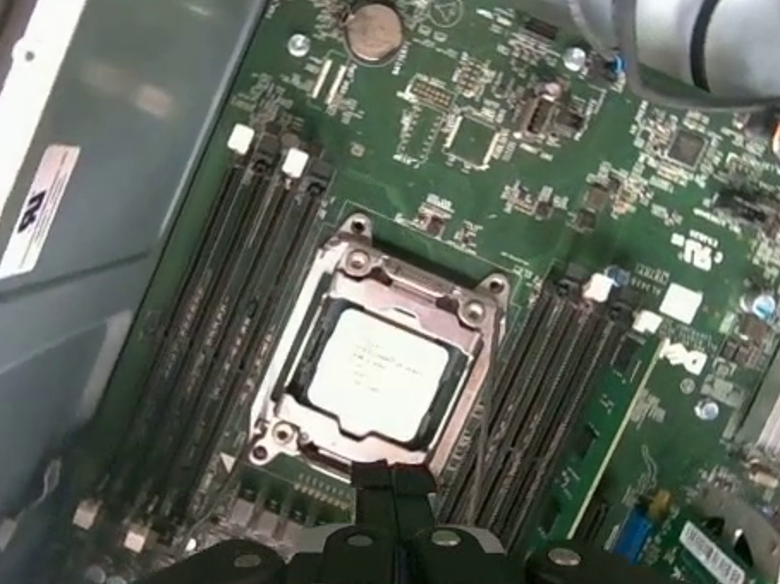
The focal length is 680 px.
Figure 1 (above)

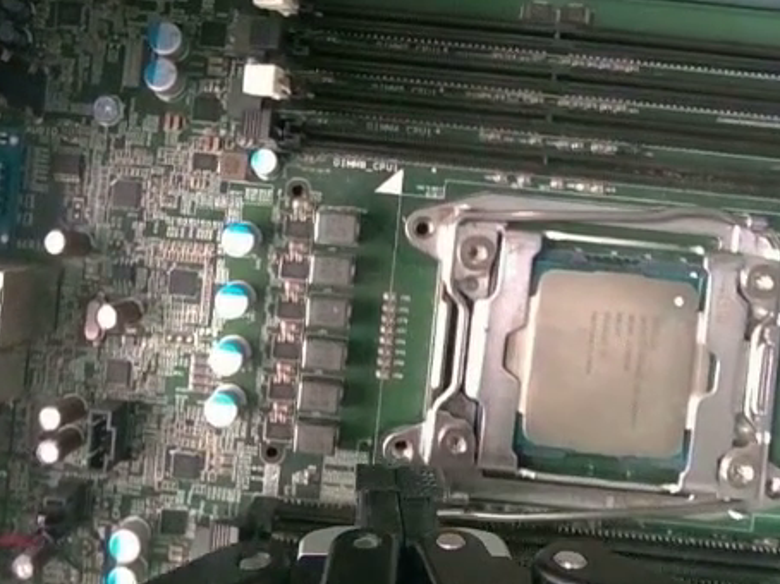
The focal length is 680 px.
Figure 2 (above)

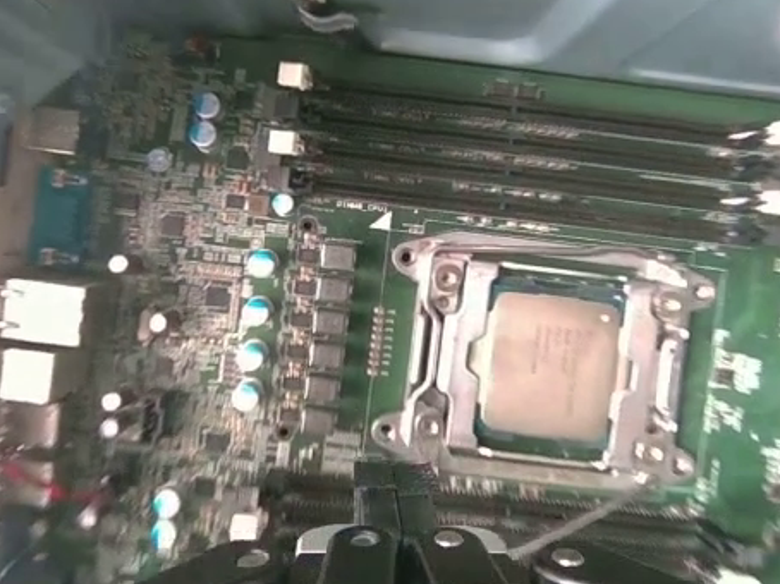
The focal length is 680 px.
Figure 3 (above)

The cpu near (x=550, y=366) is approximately 2 inches in width.
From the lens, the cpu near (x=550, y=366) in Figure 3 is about 8 inches away.
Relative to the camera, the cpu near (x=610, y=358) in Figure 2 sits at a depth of 6 inches.
